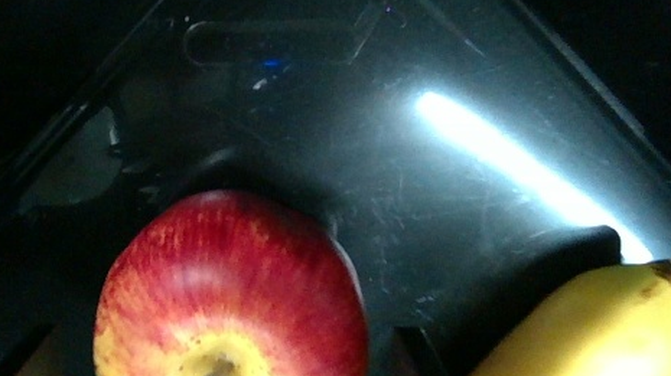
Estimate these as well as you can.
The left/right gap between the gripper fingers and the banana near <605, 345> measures 10.9 centimeters right.
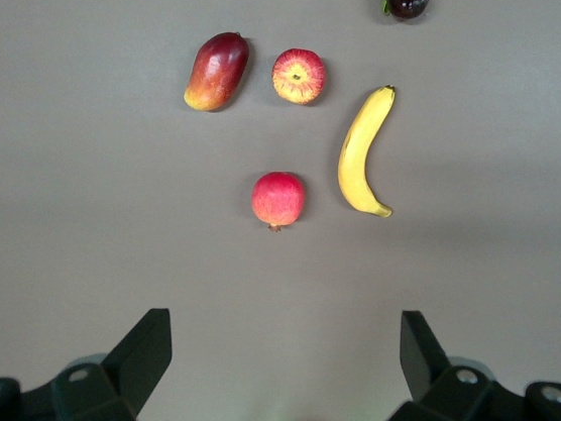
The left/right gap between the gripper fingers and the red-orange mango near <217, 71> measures 11.7 centimeters left.
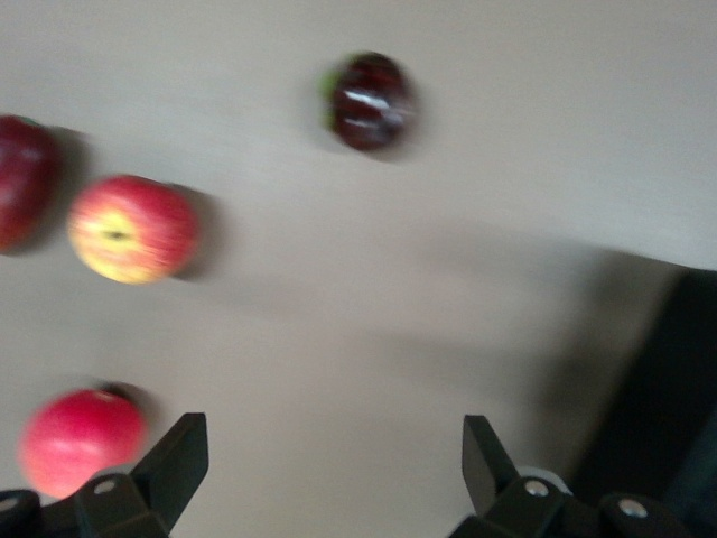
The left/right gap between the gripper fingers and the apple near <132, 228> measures 13.6 centimeters left.
